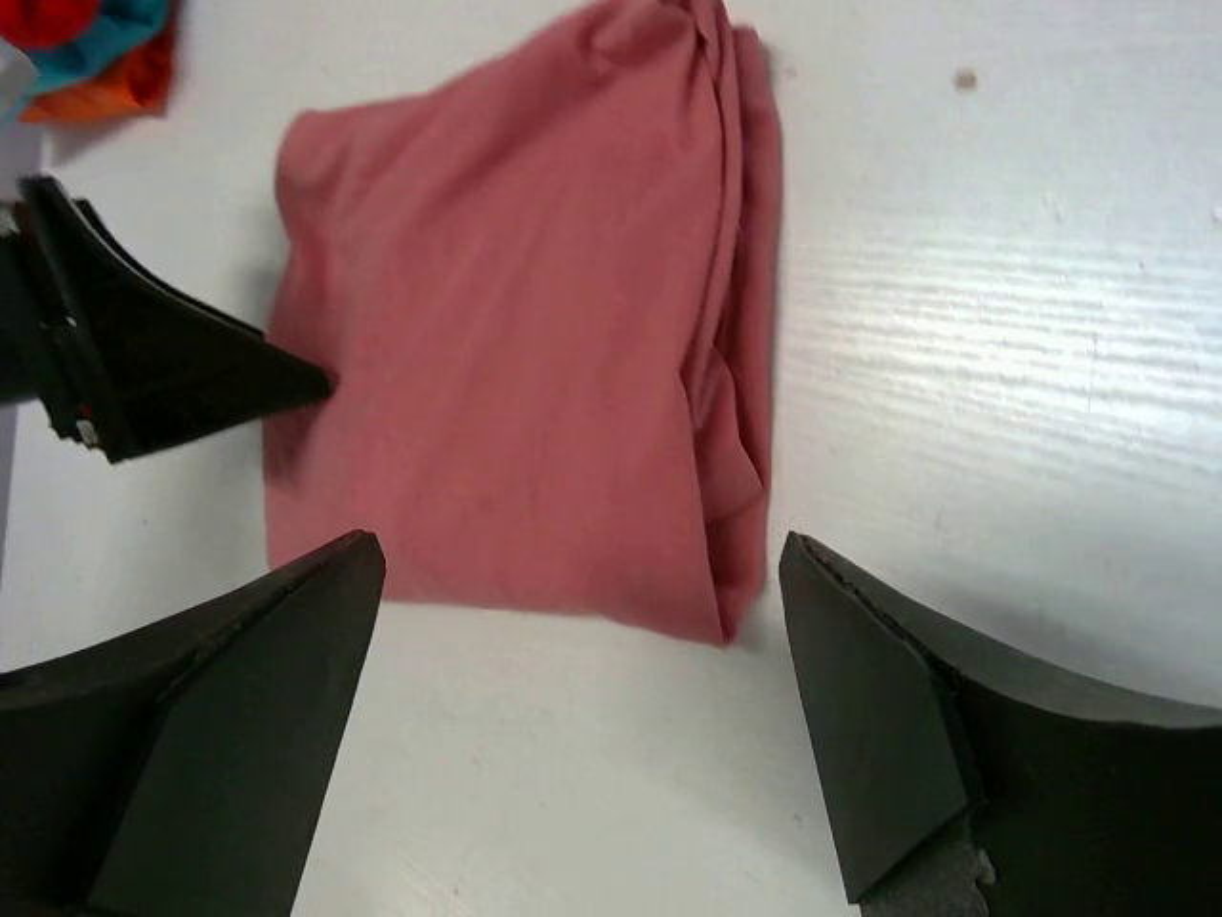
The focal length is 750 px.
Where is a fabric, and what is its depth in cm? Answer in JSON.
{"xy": [527, 281], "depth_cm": 27.4}
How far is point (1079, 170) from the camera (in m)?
0.197
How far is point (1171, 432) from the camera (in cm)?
18.6
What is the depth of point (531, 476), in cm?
26.6
